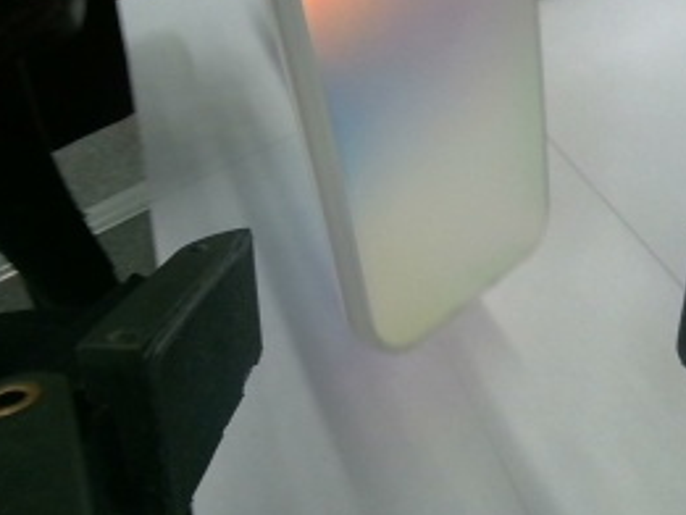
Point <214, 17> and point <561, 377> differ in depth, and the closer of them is point <561, 377>.
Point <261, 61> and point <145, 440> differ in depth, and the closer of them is point <145, 440>.
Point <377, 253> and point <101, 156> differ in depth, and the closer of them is point <377, 253>.
